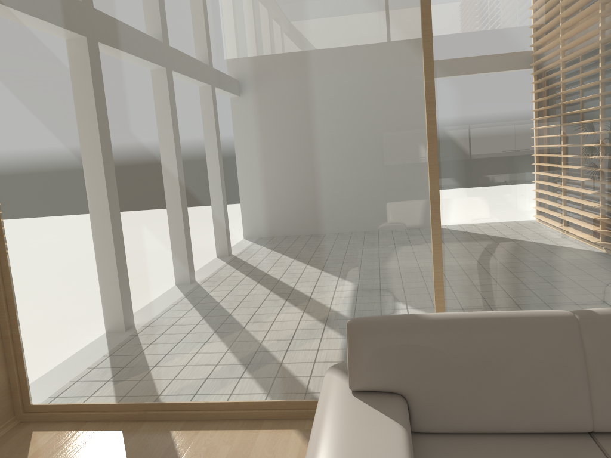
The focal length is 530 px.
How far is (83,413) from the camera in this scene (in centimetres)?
328

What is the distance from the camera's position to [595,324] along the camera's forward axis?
2.00 m

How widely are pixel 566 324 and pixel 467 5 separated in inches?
64.0

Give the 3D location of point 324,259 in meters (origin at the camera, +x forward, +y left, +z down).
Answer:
(2.96, -0.11, 0.17)

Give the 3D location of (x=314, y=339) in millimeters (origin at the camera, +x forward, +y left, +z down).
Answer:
(3041, -53, 636)

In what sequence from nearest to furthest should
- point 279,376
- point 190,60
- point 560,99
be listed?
point 560,99 < point 190,60 < point 279,376

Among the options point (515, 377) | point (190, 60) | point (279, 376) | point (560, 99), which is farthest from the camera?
point (279, 376)

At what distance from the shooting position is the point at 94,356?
3240 mm

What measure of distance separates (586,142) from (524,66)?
49cm

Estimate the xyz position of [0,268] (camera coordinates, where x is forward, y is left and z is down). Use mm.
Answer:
(3224, 1860, 242)

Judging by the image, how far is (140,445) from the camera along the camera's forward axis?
295 cm

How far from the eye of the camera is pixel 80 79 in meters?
2.99

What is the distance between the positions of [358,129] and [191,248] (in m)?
1.16

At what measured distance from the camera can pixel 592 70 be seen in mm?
2621

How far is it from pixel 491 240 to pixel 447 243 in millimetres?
228

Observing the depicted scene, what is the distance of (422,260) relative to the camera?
2.89m

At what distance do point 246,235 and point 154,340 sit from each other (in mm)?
871

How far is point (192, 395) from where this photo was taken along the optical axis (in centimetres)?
319

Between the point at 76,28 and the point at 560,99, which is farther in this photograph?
the point at 76,28

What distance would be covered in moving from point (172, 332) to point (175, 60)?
1.56 meters

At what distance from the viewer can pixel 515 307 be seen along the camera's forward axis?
2840mm

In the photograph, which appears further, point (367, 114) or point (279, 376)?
point (279, 376)

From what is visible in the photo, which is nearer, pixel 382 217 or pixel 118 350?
pixel 382 217
